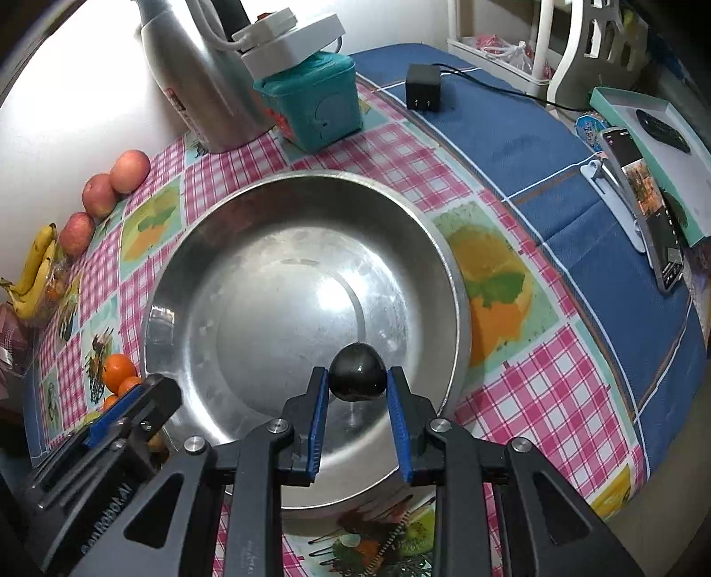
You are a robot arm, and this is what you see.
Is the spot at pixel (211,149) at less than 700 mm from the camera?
yes
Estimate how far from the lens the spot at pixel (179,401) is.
127 mm
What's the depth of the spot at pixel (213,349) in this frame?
192 mm
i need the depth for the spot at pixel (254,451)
64 mm
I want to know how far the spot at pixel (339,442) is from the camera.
157 mm
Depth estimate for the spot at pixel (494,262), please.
176 mm
